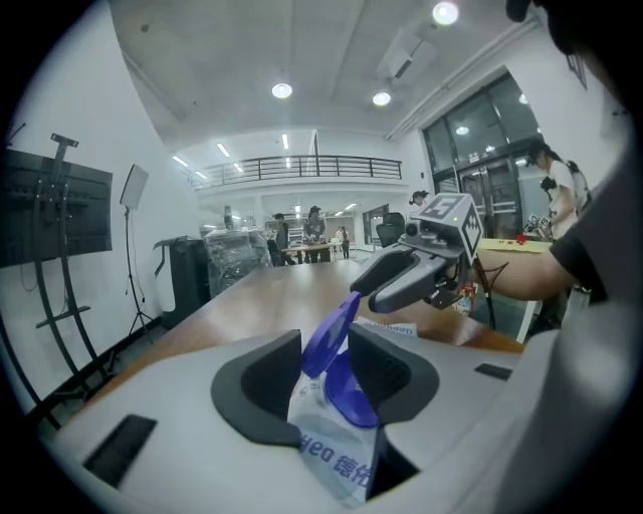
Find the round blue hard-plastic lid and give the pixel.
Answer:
(330,336)

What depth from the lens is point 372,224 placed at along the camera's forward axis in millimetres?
6590

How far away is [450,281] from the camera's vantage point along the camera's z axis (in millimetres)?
152

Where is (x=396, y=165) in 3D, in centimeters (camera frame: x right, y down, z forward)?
(293.9, -364.4, 530.8)

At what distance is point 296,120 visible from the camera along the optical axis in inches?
161.61

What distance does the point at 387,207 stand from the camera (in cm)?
657.3

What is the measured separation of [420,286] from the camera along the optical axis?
0.144 m

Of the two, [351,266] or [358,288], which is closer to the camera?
[358,288]

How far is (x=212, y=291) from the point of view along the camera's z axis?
121.3cm

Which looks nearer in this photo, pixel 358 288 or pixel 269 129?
pixel 358 288

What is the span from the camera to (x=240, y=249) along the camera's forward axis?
4.072 ft

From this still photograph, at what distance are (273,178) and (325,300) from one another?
4930 millimetres

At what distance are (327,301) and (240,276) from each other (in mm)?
1100

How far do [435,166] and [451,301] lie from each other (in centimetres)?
640.4

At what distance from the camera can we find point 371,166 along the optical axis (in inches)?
201.42

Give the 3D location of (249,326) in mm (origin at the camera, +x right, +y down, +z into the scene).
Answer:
(-150, 146, 272)

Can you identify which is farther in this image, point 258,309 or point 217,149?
point 217,149

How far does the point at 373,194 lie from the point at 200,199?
19.303 feet
